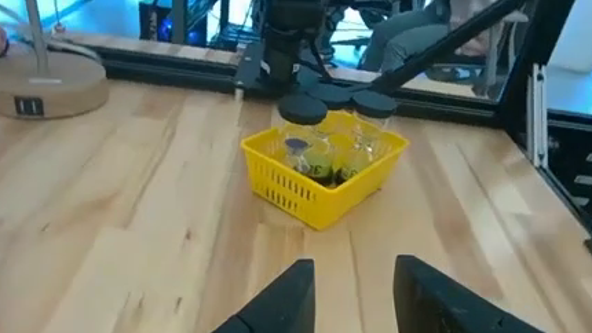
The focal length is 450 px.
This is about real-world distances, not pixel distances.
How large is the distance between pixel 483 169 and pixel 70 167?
1.588 ft

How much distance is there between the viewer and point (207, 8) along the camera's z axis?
2685 mm

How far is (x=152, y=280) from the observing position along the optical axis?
0.345m

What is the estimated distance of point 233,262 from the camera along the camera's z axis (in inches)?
14.68

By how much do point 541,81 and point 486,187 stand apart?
21.7 cm

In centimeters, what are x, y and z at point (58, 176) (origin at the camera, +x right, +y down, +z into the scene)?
(-23.1, 1.1, 44.5)

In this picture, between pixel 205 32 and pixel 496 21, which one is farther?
pixel 205 32

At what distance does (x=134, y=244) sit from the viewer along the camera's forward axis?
0.377 meters

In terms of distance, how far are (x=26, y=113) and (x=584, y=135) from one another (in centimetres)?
78.1

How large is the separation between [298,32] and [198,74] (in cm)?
16.4

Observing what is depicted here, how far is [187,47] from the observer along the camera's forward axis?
0.815 m

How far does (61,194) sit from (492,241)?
16.60 inches

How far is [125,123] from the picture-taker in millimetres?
556

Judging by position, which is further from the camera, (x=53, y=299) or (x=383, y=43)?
(x=383, y=43)

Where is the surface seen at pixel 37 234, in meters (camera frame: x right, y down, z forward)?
(-0.213, 0.057, 0.374)

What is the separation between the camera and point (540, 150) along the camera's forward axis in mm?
604

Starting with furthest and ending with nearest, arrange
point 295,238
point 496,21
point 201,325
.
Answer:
point 496,21 → point 295,238 → point 201,325

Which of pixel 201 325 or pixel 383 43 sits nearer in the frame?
pixel 201 325

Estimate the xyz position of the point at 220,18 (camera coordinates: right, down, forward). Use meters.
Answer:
(-0.480, -0.953, 2.981)

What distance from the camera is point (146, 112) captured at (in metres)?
0.588

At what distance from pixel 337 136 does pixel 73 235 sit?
0.853 feet

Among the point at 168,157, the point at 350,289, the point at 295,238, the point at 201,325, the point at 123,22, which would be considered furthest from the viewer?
the point at 123,22

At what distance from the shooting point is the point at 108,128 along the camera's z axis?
0.537 meters
